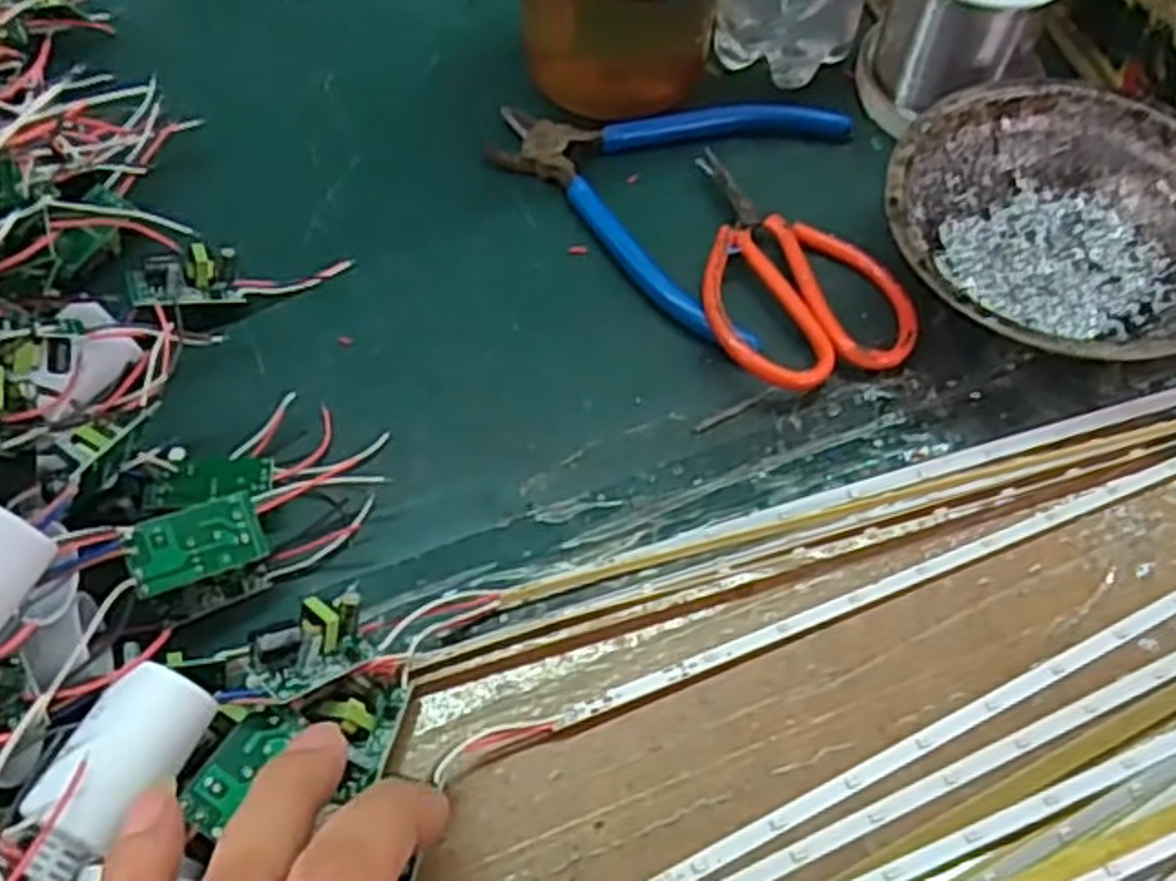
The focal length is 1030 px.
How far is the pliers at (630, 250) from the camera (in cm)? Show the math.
Edges: (504, 120), (853, 122)
Physical span across the view: about 14.0 cm
Span in the image = sqrt((853 - 504)^2 + (122 - 120)^2) = 349 px
Distance from the camera = focal length * physical span / span in the image = 1030 * 14.0 / 349 = 41.3 cm
